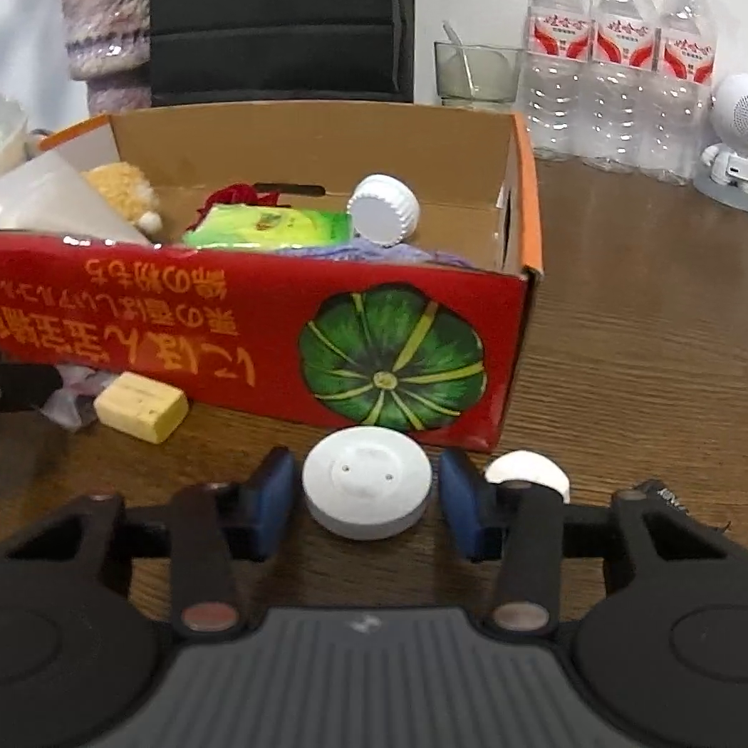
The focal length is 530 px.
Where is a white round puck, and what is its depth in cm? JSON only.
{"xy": [367, 479], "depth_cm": 14.9}
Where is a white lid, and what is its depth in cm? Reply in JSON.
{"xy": [383, 206], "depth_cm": 28.4}
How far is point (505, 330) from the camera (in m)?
0.14
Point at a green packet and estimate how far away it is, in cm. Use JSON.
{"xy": [229, 225], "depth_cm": 21.1}
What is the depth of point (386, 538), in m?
0.15
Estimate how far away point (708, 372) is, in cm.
21.4
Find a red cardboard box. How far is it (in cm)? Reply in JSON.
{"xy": [414, 350], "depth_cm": 15.5}
